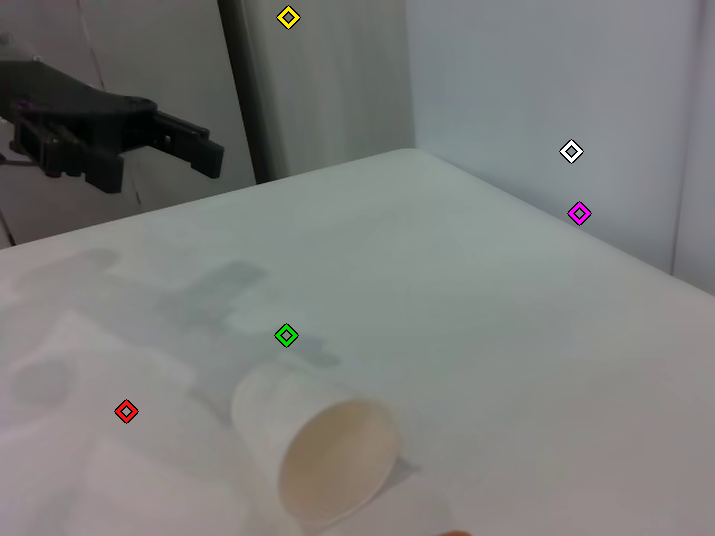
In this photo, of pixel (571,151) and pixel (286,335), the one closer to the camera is pixel (286,335).
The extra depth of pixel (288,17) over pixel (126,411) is 110.6 cm.
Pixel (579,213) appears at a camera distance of 64.3 cm.
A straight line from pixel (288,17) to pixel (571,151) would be 112.3 cm long.
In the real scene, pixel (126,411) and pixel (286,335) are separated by 12.9 cm, point to point.
